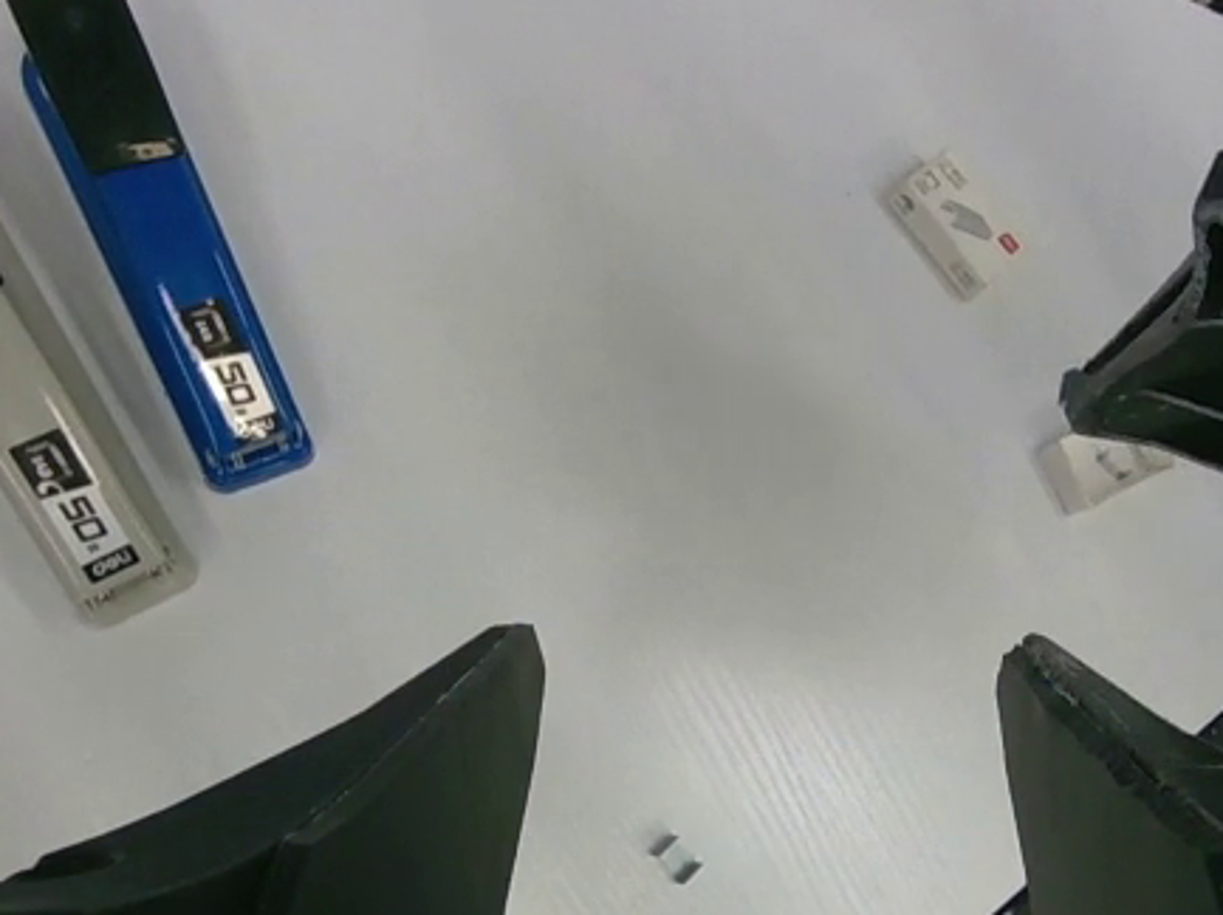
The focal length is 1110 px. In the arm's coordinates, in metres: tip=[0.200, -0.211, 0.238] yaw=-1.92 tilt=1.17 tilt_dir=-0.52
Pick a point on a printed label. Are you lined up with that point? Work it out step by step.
Printed label: pixel (49, 461)
Spot straight below the gripper: (509, 755)
Error right in the image ≈ -0.129 m
Error up in the image ≈ 0.068 m
Image right, in the arm's axes = (cos(yaw), sin(yaw)) = (cos(-1.92), sin(-1.92)) = (-0.342, -0.940)
Image up, in the arm's axes = (-sin(yaw), cos(yaw)) = (0.940, -0.342)
Move = error right × image right + error up × image up = -0.129 × (-0.342, -0.940) + 0.068 × (0.940, -0.342) = (0.108, 0.098) m
Target = tip + move = (0.200, -0.211) + (0.108, 0.098) = (0.308, -0.113) m
Distance to move = √(0.108² + 0.098²) = 0.146 m
Lined up (within 0.02 m)? 0.146 ≥ 0.02, so no
